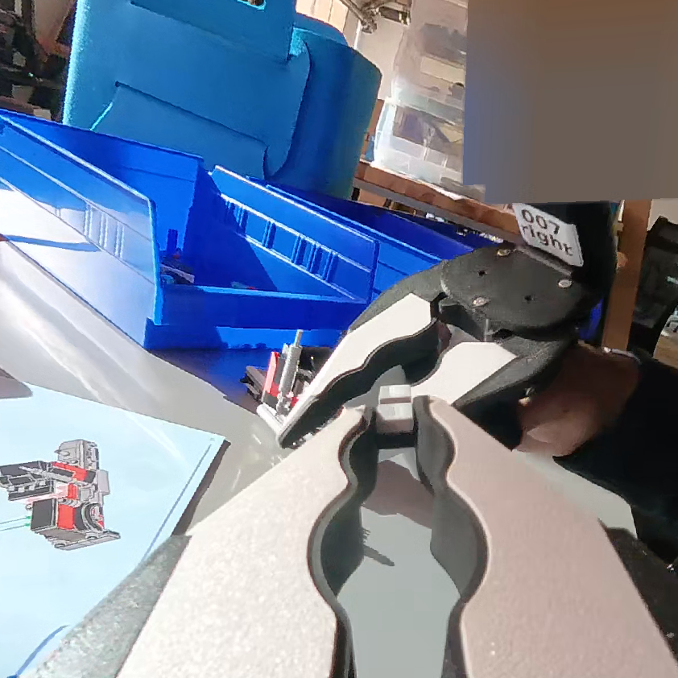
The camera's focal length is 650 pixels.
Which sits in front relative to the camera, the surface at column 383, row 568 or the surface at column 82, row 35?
the surface at column 383, row 568
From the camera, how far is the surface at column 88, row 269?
530 mm
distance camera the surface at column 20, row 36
3908 mm
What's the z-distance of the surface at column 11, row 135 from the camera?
596 mm
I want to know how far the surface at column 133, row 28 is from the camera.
839 mm
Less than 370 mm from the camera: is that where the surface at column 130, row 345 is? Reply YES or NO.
NO
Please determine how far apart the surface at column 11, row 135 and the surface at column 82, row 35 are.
318 mm
